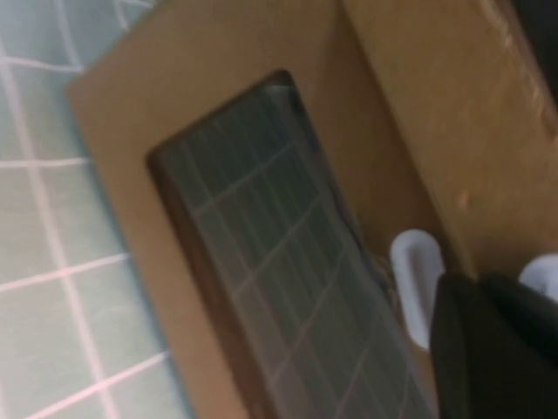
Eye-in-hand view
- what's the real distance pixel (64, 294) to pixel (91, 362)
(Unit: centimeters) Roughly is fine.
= 3
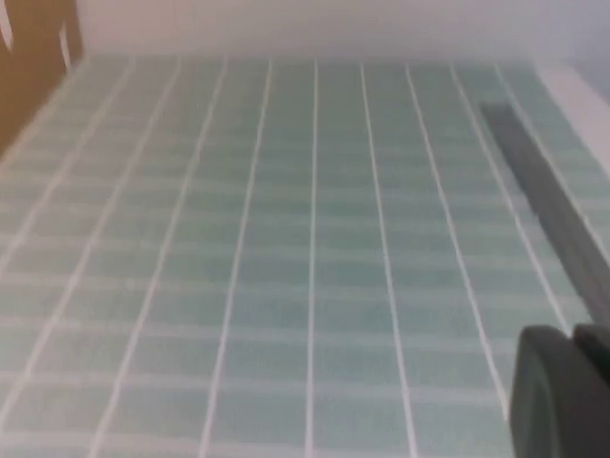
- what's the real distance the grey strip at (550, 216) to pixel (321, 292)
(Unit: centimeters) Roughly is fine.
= 20
